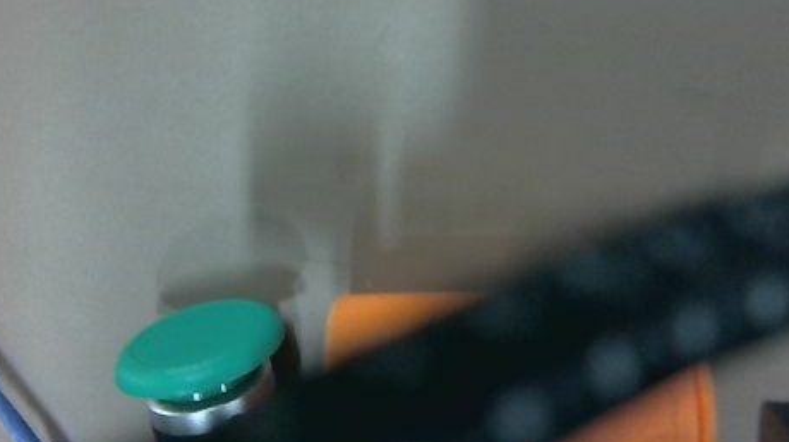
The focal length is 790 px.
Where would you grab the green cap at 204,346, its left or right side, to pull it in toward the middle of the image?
Right
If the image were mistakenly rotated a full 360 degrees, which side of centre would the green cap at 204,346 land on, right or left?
Left
